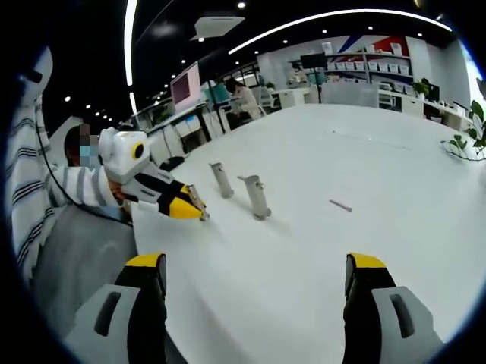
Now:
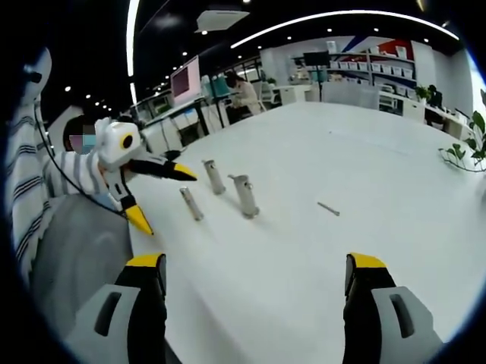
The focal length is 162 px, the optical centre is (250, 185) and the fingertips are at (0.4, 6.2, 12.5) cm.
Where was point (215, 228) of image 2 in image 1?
[224, 231]
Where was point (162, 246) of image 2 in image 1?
[167, 249]
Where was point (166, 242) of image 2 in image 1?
[173, 246]
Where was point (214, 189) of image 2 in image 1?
[222, 193]
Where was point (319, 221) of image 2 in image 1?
[330, 219]
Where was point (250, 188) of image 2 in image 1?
[262, 188]
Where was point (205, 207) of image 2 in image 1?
[213, 210]
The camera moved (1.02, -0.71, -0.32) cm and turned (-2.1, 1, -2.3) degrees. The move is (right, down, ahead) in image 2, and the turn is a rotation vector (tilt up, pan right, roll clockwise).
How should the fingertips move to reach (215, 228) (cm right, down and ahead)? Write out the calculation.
Match in image 1: (224, 231)
Lens distortion: small
With the camera's turn undone = (224, 231) rotated by (2.1, -1, 2.3) degrees = (220, 224)
Disparity in x = 220 - 215 = 5 px, too small to triangulate
Estimated depth ~ 23.3 cm
Right of the camera ~ -5.4 cm
Down from the camera ~ 6.5 cm
Offset = (right, down, depth) - fingertips = (-5.4, 6.5, 23.3) - (0.4, 6.2, 12.5) = (-5.8, 0.3, 10.8) cm
Between the fingers? no
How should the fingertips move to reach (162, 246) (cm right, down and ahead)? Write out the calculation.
Match in image 1: (167, 249)
Lens distortion: too large to triangulate
Estimated depth ~ 21.8 cm
Right of the camera ~ -14.1 cm
Down from the camera ~ 9.9 cm
Offset = (right, down, depth) - fingertips = (-14.1, 9.9, 21.8) - (0.4, 6.2, 12.5) = (-14.5, 3.7, 9.3) cm
Between the fingers? no
